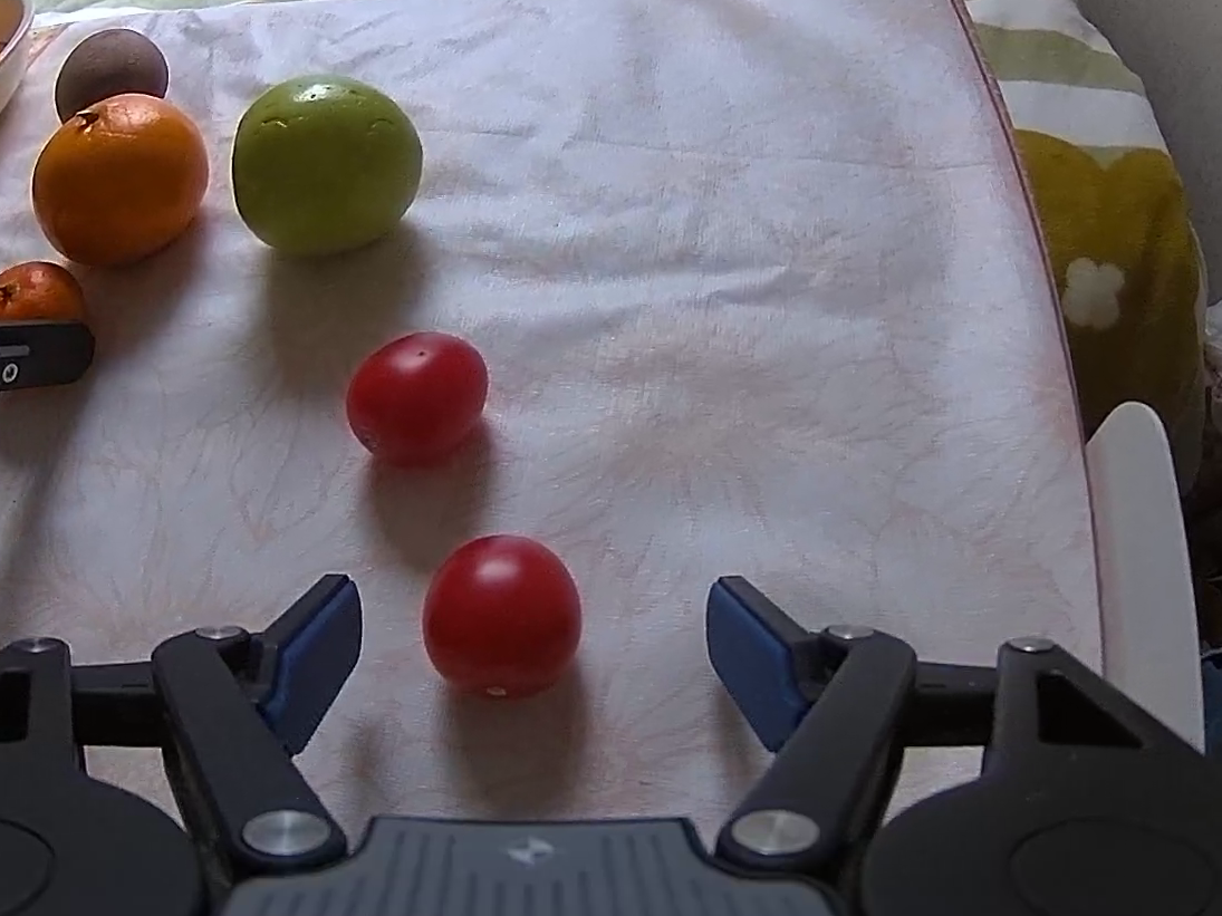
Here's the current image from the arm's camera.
Operator: Before I do anything, I need to know how wide the red tomato at pixel (x=501, y=607) is. In cm, please. A rough figure will do.
Robot: 3 cm.
Operator: The green apple at pixel (x=327, y=158) or the red tomato at pixel (x=501, y=607), which one's closer?
Robot: The red tomato.
